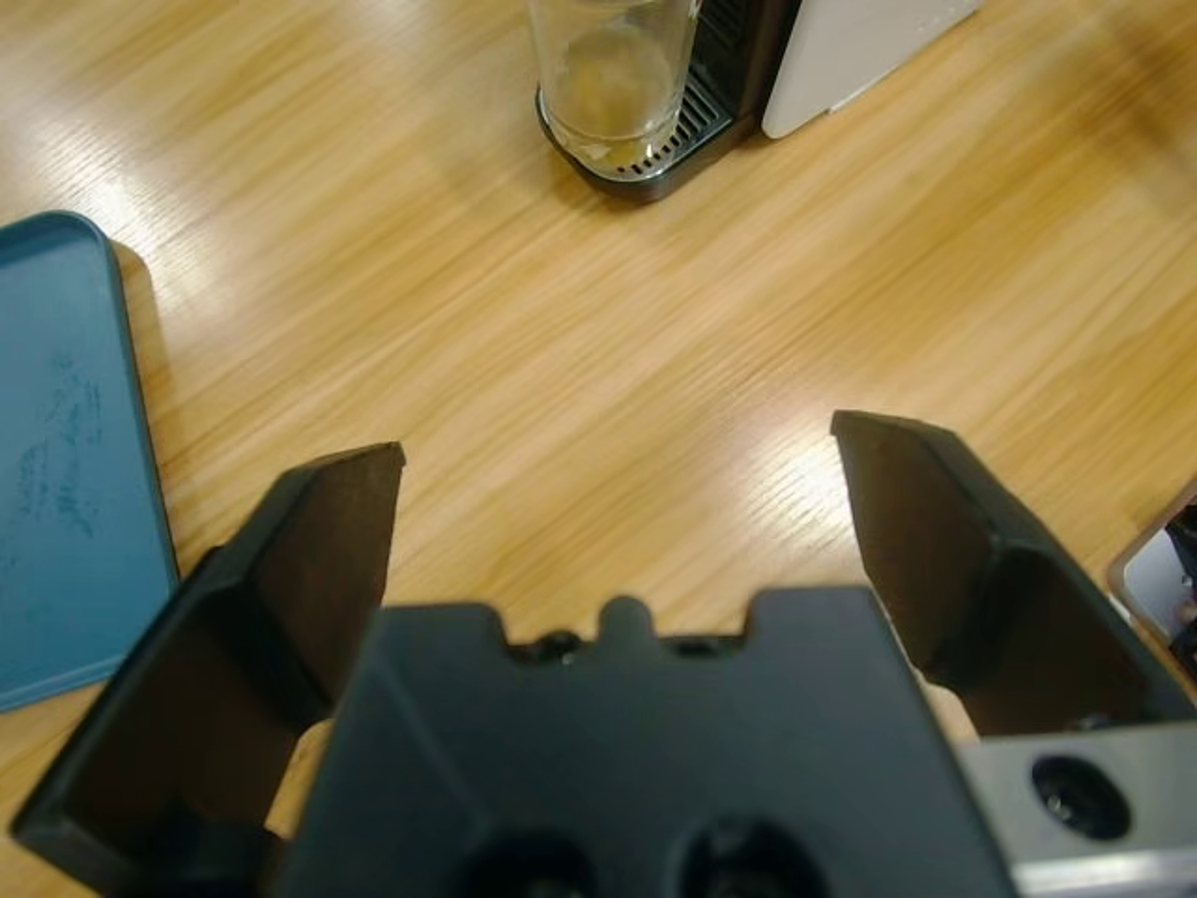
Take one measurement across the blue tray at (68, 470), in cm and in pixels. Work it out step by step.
True size ~ 22.9 cm
Opposite edges: (88, 221), (88, 683)
Size in pixels = 683 - 221 = 462 px
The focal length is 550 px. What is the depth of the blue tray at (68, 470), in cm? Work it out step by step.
Distance from the camera = focal length * true size / size in pixels = 550 * 22.9 / 462 = 27.3 cm
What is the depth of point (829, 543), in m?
0.267
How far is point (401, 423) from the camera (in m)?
0.273
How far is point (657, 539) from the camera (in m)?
0.266
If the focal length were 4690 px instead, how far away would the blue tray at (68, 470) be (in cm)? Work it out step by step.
Distance from the camera = focal length * true size / size in pixels = 4690 * 22.9 / 462 = 232.5 cm
